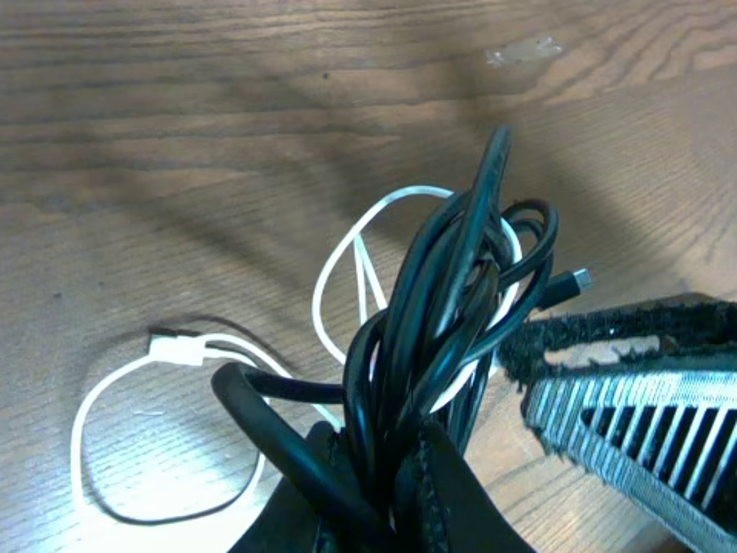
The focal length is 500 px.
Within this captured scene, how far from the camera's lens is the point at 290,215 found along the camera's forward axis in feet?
0.958

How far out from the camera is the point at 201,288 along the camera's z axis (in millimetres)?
266

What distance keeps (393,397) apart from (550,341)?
9.8 cm

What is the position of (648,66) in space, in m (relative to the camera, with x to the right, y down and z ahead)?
(0.264, -0.198, 0.460)

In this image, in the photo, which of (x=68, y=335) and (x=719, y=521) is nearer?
(x=719, y=521)

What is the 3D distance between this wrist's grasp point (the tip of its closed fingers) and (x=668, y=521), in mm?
91

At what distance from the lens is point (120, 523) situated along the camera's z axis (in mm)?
239

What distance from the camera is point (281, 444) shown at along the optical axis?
7.1 cm

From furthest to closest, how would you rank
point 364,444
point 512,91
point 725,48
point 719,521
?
point 725,48 → point 512,91 → point 719,521 → point 364,444

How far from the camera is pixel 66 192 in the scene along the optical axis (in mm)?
244

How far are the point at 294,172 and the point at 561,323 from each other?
18.3 centimetres

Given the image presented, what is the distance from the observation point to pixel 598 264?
40.1 centimetres

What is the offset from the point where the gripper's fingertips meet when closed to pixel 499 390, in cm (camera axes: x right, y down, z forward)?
(9.1, 4.6, 25.1)

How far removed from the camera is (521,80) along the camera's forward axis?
1.261 ft

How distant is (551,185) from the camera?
0.387 metres

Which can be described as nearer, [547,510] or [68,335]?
[68,335]

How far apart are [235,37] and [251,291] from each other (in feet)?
0.482

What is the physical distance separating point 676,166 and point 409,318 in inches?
18.60

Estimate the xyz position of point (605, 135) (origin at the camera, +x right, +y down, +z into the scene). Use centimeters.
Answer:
(20.4, -12.1, 42.2)

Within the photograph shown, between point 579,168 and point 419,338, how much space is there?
35.9 centimetres

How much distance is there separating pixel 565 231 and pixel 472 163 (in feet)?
0.325

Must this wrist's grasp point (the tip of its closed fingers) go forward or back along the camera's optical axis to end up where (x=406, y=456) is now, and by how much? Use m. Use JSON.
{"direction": "back", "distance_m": 0.018}

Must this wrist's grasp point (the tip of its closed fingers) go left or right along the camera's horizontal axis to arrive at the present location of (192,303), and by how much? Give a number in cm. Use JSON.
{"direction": "left", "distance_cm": 9.3}

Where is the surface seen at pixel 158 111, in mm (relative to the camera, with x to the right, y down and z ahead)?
(-111, -88, 266)

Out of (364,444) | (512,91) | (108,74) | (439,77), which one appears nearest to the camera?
(364,444)

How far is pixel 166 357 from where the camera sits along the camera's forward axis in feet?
0.837

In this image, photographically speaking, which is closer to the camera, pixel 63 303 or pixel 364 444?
pixel 364 444
